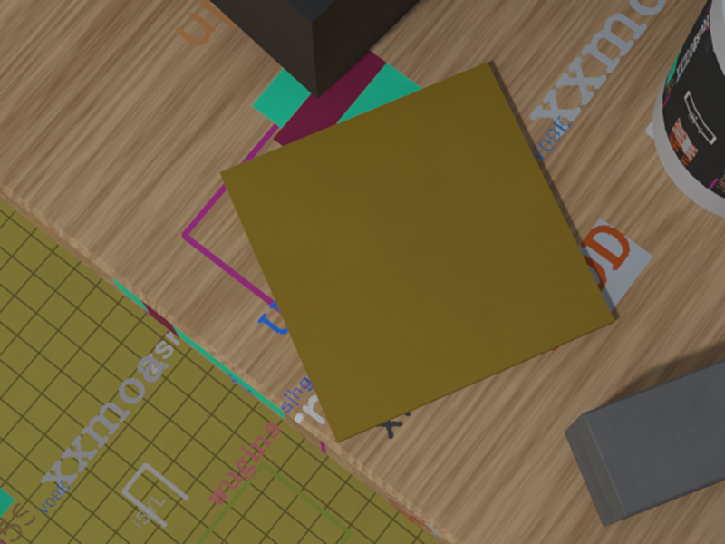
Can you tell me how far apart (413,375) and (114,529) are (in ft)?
2.11

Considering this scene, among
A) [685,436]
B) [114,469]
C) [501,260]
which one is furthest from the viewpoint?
[114,469]

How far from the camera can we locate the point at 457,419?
42.5 centimetres

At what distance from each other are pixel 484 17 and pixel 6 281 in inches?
26.92

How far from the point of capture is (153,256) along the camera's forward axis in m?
0.44

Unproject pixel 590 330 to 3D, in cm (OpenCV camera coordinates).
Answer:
(6.8, 1.7, 42.8)

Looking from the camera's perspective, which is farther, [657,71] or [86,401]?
[86,401]

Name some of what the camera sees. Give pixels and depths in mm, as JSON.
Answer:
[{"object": "tile", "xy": [414, 251], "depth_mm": 434}]

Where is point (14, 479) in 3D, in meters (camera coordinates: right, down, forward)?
(-0.249, 0.148, 1.028)

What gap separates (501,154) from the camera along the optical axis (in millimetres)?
442

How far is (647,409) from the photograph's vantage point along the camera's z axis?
0.39 metres

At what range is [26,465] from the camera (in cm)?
103.0

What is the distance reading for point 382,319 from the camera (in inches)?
16.89

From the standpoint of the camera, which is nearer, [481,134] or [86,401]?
[481,134]

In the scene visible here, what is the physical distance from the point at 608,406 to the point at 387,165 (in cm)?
10.5

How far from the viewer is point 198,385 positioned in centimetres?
104.5

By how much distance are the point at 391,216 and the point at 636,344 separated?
83mm

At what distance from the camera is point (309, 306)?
1.410ft
